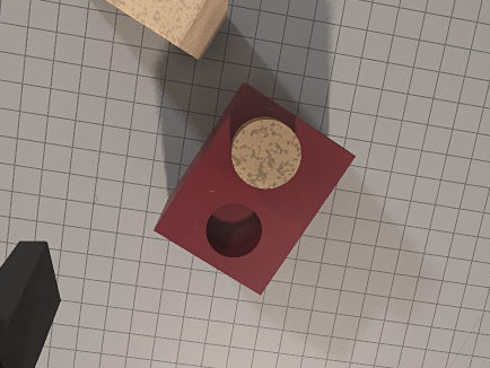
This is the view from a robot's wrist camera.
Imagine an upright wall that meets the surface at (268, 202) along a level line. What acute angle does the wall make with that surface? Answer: ~90°.
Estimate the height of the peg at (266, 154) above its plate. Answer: ~0.7 inches.
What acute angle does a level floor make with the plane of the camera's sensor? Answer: ~10°.
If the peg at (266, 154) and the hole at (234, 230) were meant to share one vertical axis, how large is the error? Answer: ~1.6 inches.
